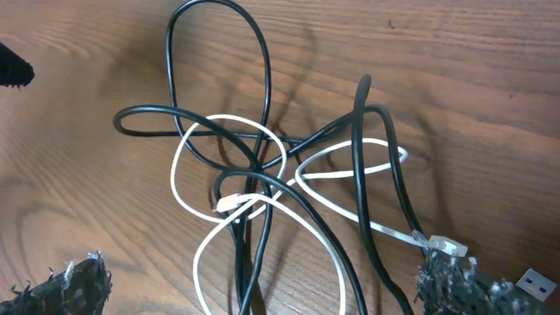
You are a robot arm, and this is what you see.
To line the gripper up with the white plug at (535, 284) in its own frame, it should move 14.3 centimetres right and 4.7 centimetres down.
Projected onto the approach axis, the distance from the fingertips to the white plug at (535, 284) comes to 5.0 centimetres.
